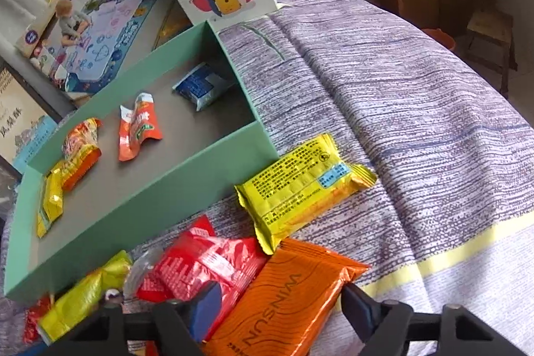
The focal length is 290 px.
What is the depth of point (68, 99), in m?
0.430
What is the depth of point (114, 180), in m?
0.294
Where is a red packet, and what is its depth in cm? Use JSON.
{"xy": [201, 273], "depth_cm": 17.7}
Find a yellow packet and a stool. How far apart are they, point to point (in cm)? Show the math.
Yellow packet: pixel (300, 188), depth ~ 19.5 cm
Stool: pixel (491, 39), depth ~ 55.9 cm
Gap across the image ~ 83.0 cm
Depth gap = 55.9 - 19.5 = 36.4 cm
Distance = sqrt(gap across the image**2 + depth gap**2) = sqrt(83.0**2 + 36.4**2) = 90.6 cm
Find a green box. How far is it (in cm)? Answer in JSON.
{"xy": [147, 193], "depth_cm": 19.6}
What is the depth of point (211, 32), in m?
0.295
